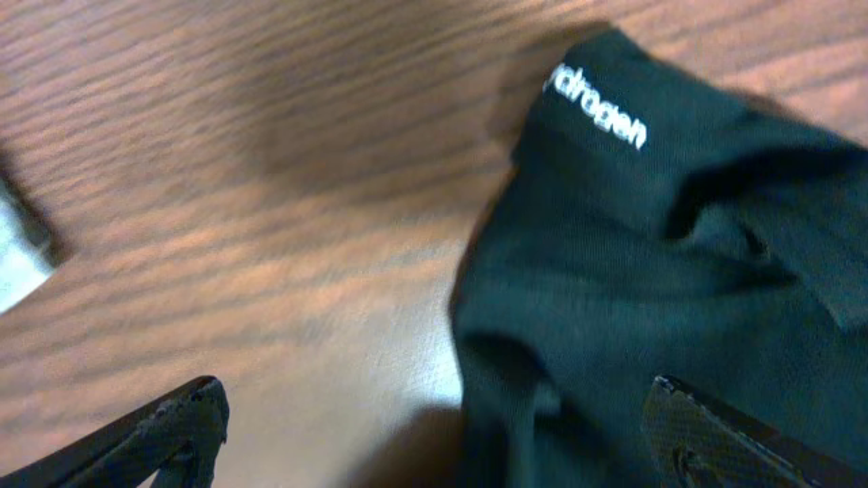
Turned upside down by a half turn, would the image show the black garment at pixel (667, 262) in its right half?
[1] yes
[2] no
2

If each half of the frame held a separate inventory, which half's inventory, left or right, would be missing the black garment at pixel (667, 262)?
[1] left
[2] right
1

